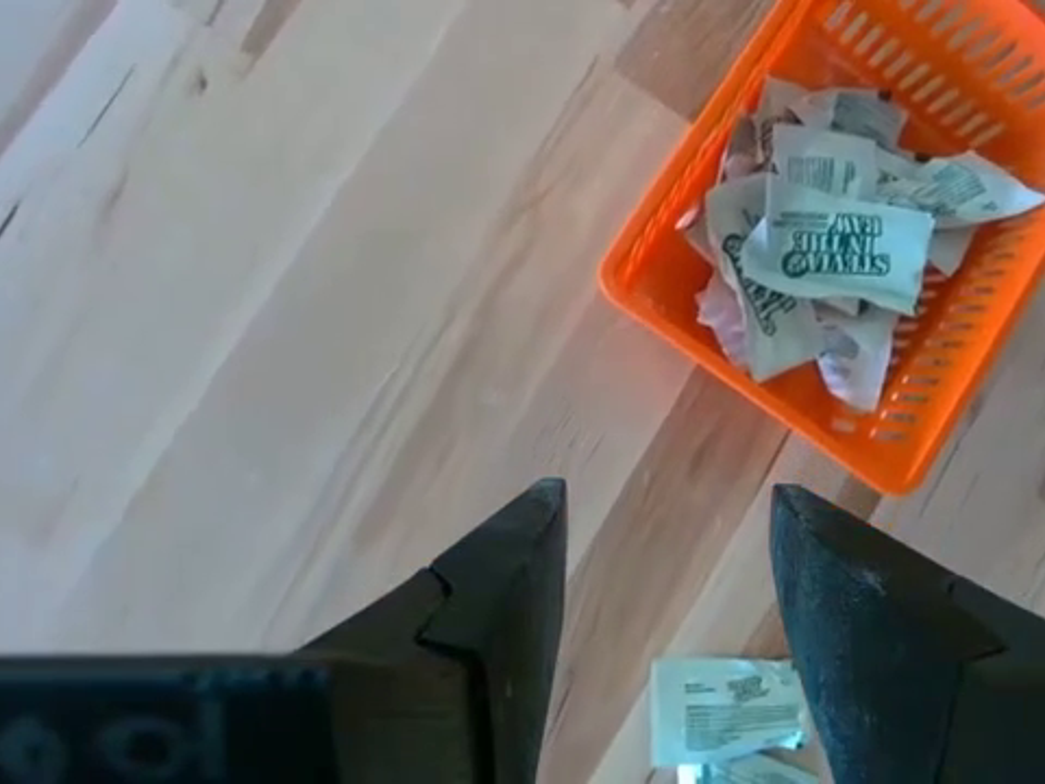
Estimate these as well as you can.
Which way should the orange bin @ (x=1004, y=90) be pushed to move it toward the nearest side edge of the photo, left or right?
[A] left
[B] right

B

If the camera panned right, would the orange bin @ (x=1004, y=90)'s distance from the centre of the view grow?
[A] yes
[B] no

B

